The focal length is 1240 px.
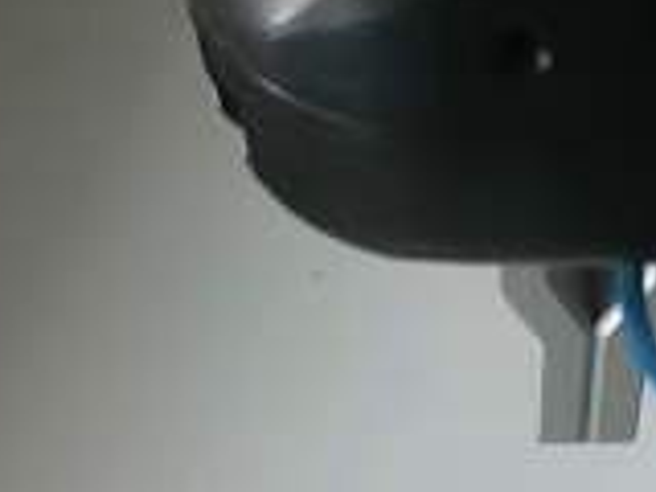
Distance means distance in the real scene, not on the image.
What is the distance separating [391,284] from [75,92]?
0.77m

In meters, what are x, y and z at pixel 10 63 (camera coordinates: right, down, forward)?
(-0.500, -0.286, 2.122)

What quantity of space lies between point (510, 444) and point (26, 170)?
1.00 meters

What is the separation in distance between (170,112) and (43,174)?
0.22 m

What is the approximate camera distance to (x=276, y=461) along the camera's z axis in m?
1.35

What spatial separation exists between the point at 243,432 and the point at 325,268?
0.22 m

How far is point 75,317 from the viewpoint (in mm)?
1682

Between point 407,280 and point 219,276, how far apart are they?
0.925ft

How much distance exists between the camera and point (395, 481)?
49.31 inches

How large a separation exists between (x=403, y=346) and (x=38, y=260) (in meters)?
0.65

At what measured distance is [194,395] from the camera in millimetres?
1480

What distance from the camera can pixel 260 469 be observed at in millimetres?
1361

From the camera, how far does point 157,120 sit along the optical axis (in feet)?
6.00

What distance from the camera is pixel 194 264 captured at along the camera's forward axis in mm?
1615

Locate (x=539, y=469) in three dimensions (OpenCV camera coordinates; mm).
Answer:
(201, 213, 1167)

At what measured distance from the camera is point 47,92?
201.8cm

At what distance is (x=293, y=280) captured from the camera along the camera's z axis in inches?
59.26

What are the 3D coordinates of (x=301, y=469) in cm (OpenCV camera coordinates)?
(-3.0, 23.8, 133.0)
